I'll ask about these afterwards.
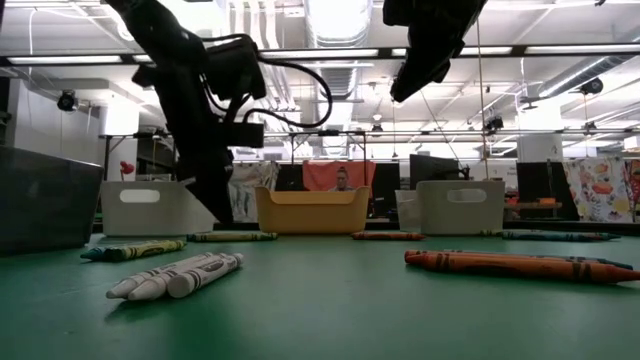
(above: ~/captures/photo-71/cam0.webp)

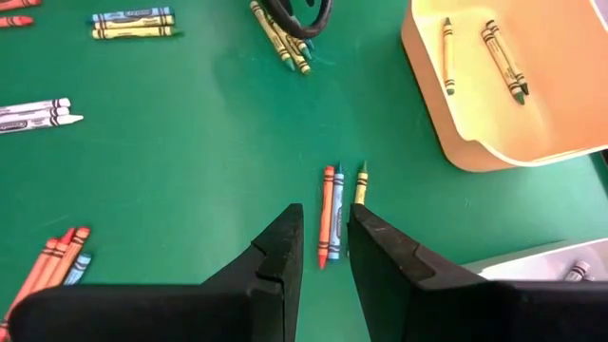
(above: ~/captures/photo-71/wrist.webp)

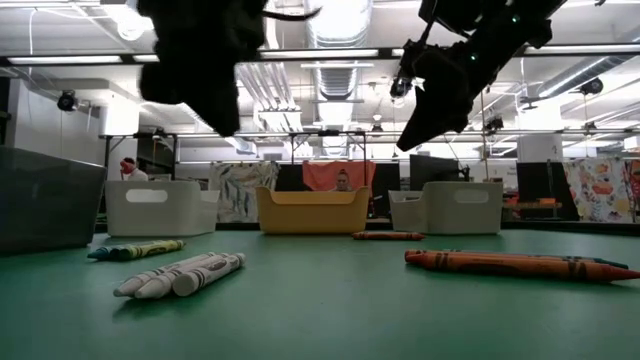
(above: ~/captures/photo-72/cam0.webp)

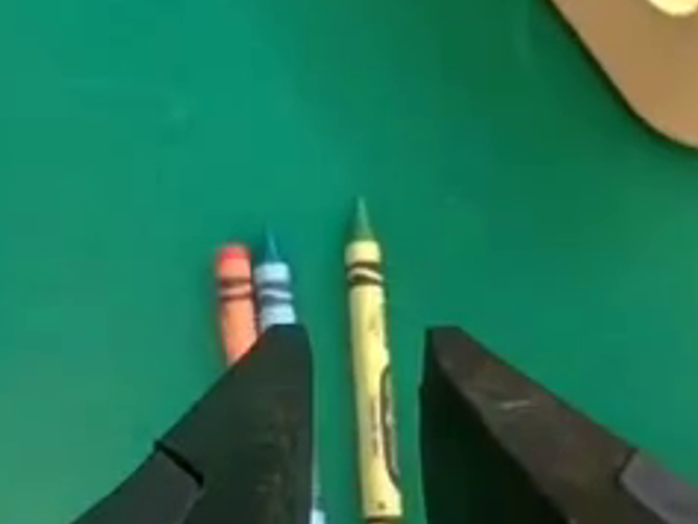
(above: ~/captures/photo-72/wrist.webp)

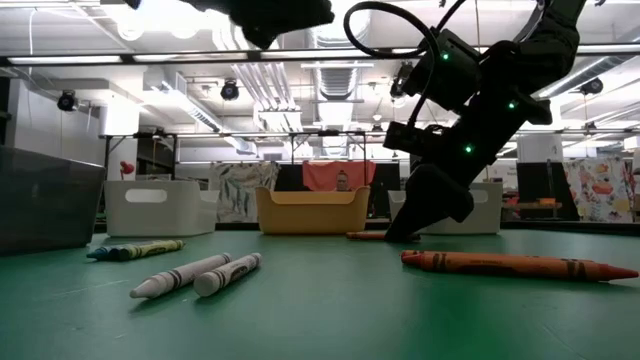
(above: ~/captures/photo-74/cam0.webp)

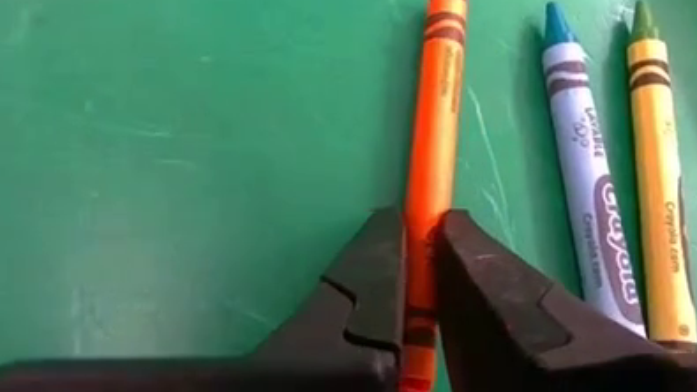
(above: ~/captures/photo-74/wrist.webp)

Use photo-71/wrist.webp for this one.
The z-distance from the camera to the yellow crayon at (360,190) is 28.7cm.
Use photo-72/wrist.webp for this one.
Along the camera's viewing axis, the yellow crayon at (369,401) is 22.5cm out.
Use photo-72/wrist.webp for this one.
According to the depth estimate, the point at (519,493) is 7.7cm from the camera.
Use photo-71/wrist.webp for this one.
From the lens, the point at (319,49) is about 32.8cm away.
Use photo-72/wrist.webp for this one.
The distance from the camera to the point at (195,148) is 25.3cm.
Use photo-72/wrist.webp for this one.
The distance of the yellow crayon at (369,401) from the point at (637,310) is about 7.3cm.
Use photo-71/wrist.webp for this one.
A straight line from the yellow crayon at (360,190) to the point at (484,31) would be 22.9cm long.
